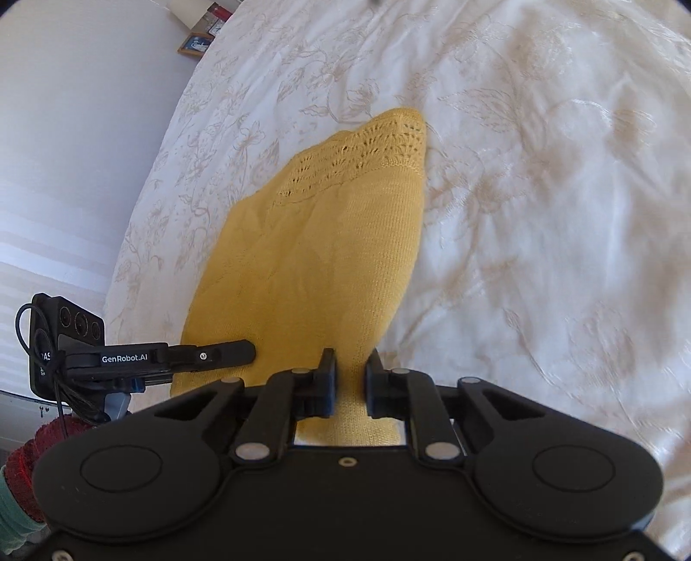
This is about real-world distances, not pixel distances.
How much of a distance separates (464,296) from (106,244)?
61.02 inches

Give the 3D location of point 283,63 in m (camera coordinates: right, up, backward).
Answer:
(-0.109, 0.362, -0.429)

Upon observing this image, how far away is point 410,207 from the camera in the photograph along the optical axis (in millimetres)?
143

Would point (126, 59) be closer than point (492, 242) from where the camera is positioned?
No

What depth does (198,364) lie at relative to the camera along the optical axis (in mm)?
197

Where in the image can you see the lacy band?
(362, 156)

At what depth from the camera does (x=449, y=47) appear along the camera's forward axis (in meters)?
0.227

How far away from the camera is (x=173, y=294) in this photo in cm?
44.6

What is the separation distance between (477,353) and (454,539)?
14.7cm

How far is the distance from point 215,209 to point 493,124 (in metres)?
0.370

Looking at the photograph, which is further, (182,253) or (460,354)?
(182,253)

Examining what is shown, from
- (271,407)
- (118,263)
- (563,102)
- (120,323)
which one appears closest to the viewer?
(271,407)

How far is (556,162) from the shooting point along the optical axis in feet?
0.517

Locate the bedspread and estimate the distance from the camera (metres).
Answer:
(540,215), 0.163 metres

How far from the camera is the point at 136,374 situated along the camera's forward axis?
174mm

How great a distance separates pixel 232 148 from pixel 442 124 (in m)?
0.350

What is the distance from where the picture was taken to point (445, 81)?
0.735 ft

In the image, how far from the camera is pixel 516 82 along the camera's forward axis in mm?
183

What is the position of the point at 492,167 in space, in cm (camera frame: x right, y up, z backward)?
(9.2, 7.6, -18.6)
